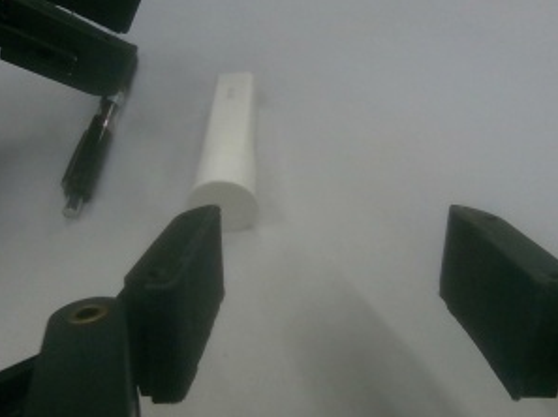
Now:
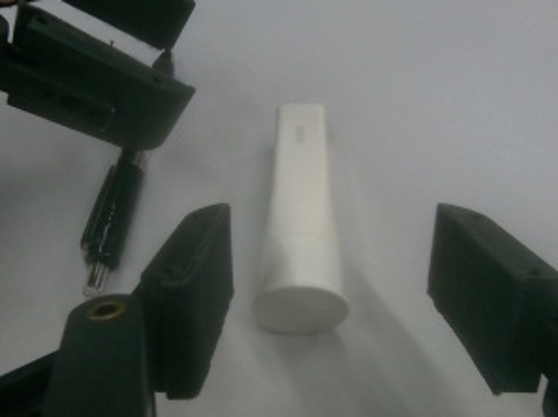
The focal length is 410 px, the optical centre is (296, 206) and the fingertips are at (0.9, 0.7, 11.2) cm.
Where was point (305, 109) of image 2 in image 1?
[236, 76]
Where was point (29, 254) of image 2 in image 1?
[20, 195]
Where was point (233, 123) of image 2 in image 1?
[185, 96]
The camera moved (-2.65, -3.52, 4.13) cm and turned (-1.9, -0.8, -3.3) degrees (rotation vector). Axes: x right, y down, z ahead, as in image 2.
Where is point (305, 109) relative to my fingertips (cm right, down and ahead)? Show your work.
Same point in image 1: (236, 76)
Lens distortion: small
Without the rotation = (236, 76) rotated by (1.9, 0.8, 3.3) degrees = (249, 58)
Parallax in x = 249 - 305 = -56 px
Pixels from centre = 249 - 296 = -47 px
Depth = (focal length * move right - pixels from centre * move ahead) / parallax = (410 * (-2.65) - (-47) * 4.13) / (-56) = (-1086.5 - (-194.11)) / (-56) = -892.39 / (-56) = 15.9 cm
Right of the camera = (x - centre x) * depth / focal length = (305 - 296) * 15.9 / 410 = 0.3 cm
Down from the camera = (y - centre y) * depth / focal length = (109 - 206) * 15.9 / 410 = -3.8 cm
Offset = (right, down, depth) - fingertips = (0.3, -3.8, 15.9) - (0.9, 0.7, 11.2) = (-0.6, -4.5, 4.7) cm
Between the fingers? no
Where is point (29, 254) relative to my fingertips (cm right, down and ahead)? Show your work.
Same point in image 1: (20, 195)
Lens distortion: small
Without the rotation = (20, 195) rotated by (1.9, 0.8, 3.3) degrees = (29, 166)
Parallax in y = 166 - 254 = -88 px
Pixels from centre = 166 - 206 = -40 px
Depth = (focal length * move down - pixels from centre * move ahead) / parallax = (410 * (-3.52) - (-40) * 4.13) / (-88) = (-1443.2 - (-165.2)) / (-88) = -1278 / (-88) = 14.5 cm
Right of the camera ~ -9.6 cm
Down from the camera ~ 1.7 cm
Offset = (right, down, depth) - fingertips = (-9.6, 1.7, 14.5) - (0.9, 0.7, 11.2) = (-10.5, 1.0, 3.3) cm
Between the fingers? no
